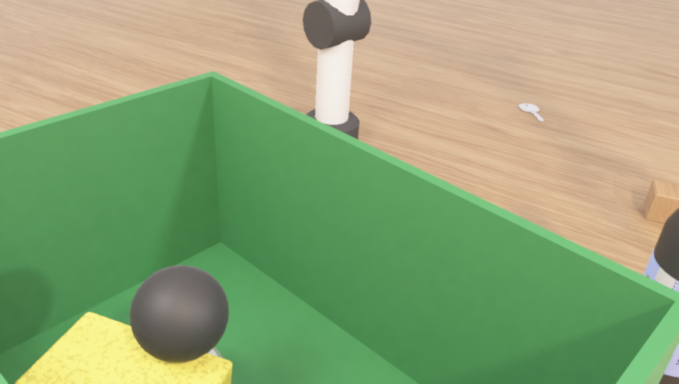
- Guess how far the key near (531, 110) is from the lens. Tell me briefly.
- The depth is 89.0 cm.
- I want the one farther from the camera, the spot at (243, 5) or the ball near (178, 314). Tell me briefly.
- That would be the spot at (243, 5).
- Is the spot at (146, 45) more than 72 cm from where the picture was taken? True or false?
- True
